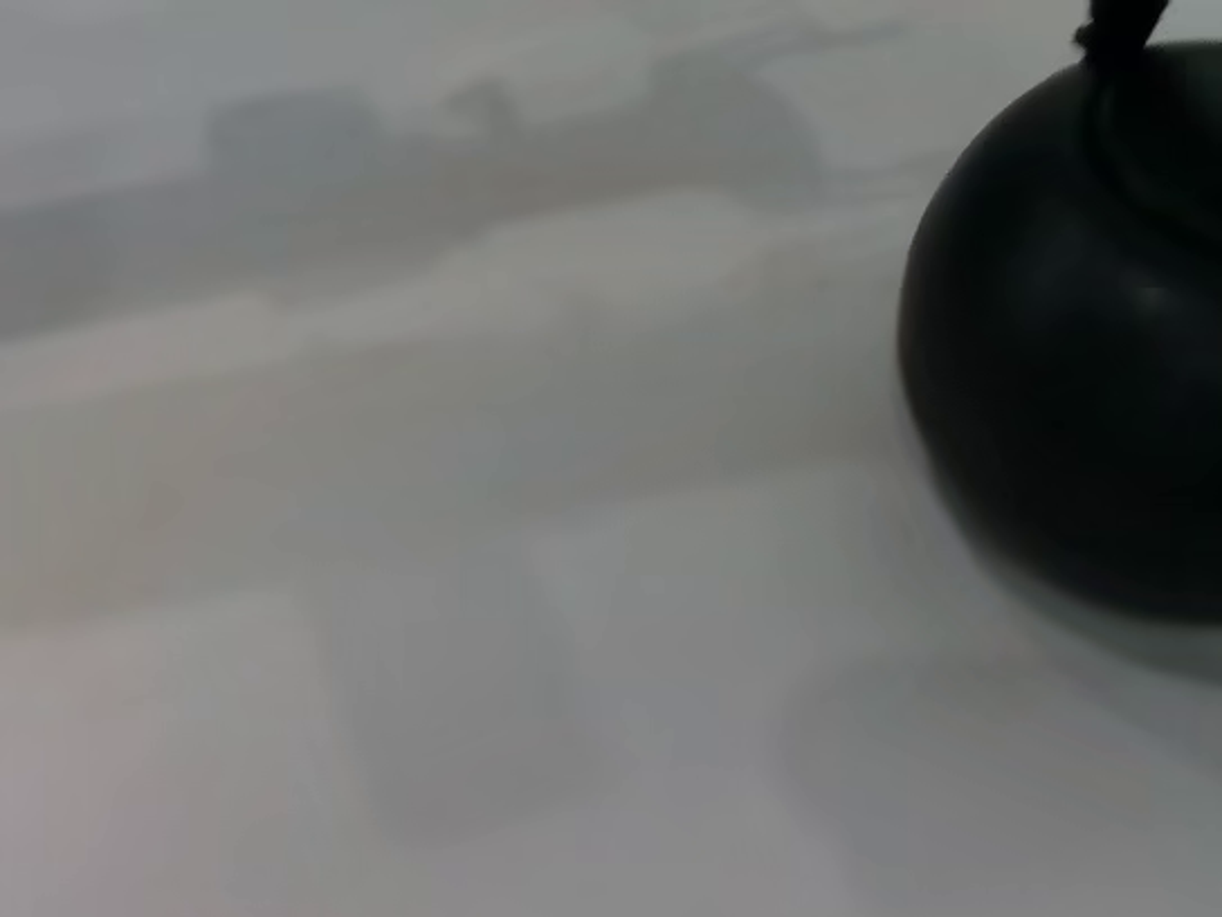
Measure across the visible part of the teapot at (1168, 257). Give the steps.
True size ≈ 12.1 cm
Endpoints: (1168, 43), (1168, 619)
Apparent size = 619 − 43 = 576 px
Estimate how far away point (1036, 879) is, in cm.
25.6
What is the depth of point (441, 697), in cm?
28.1
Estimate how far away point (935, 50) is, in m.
0.455
